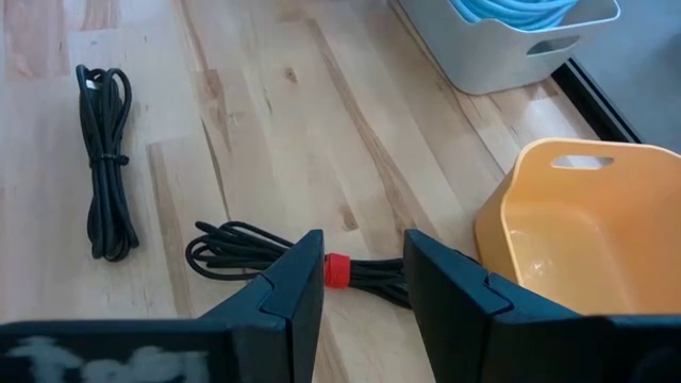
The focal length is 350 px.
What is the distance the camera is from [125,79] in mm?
271

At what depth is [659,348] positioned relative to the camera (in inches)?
1.39

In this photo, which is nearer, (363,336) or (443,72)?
(363,336)

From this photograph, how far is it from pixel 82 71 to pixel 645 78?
2.104 m

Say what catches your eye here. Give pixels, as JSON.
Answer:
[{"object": "red tie", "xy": [335, 270]}]

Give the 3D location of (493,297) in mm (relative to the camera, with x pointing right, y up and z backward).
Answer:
(30, -21, -66)

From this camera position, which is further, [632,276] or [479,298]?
[632,276]

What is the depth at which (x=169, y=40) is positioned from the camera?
30.4 cm

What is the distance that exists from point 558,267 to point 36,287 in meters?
0.354

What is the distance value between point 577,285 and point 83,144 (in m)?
0.381

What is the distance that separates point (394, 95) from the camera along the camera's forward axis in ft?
1.048

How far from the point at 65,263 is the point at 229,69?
0.621ft

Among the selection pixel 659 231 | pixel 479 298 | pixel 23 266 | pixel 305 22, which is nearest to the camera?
pixel 479 298

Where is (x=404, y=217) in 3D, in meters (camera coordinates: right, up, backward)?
(0.051, -0.021, -0.265)

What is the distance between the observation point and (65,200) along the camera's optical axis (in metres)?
0.228

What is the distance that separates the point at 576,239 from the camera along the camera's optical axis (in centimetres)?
27.8

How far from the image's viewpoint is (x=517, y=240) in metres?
0.269

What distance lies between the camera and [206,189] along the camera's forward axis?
9.77 inches
